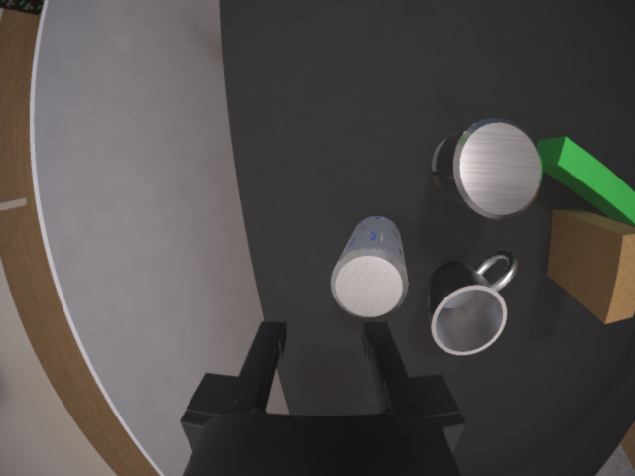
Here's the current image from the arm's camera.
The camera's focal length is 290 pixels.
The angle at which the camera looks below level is 70°.
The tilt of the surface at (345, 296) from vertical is 90°.
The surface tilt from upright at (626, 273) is 90°.
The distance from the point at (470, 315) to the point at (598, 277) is 14.7 centimeters.
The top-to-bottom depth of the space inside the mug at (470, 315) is 7.9 centimeters.
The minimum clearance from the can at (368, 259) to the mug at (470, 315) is 4.3 centimeters.
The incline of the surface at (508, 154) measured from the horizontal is 0°.
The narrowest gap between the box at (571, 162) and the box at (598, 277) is 1.6 centimeters.
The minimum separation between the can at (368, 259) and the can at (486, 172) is 6.1 centimeters.
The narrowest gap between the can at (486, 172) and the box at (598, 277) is 8.7 centimeters.
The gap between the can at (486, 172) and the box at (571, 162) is 4.6 centimeters.
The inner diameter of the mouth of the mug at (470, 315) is 6.6 centimeters.
